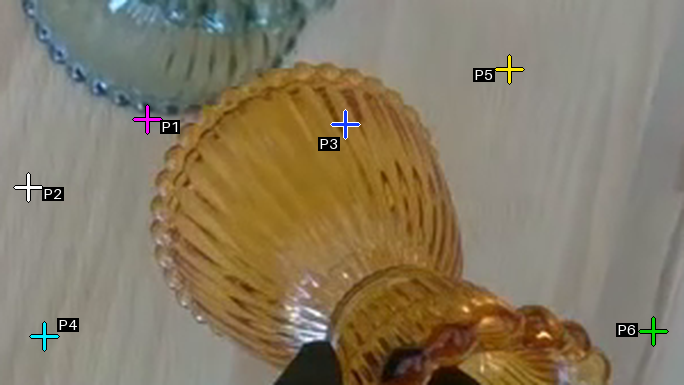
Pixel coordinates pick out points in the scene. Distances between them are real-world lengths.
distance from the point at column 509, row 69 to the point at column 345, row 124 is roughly 8.6 cm
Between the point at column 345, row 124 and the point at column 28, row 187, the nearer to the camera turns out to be the point at column 345, row 124.
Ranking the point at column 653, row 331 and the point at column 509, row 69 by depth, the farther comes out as the point at column 653, row 331.
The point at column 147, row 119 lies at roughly 20.2 cm from the camera.
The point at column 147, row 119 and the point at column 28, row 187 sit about 3.7 cm from each other.
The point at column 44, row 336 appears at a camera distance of 20.0 cm.
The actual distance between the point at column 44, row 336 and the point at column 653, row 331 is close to 22.9 cm.
